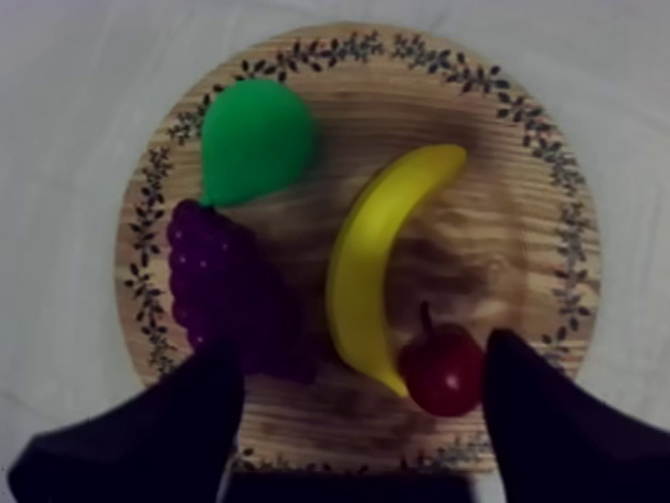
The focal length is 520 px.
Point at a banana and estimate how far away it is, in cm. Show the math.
Position in the image: (425, 167)
Opposite edges: (358, 369), (412, 151)
Span in the image = √((412 - 358)² + (369 - 151)²) = 225 px
Physical span ≈ 12.6 cm
Distance from the camera = focal length × physical span / span in the image = 520 × 12.6 / 225 = 29.1 cm
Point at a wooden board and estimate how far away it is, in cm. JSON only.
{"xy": [496, 246], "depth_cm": 30.9}
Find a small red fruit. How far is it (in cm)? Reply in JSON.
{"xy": [440, 359], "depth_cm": 27.5}
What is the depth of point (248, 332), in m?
0.268
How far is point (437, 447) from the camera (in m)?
0.304
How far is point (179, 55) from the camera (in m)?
0.318
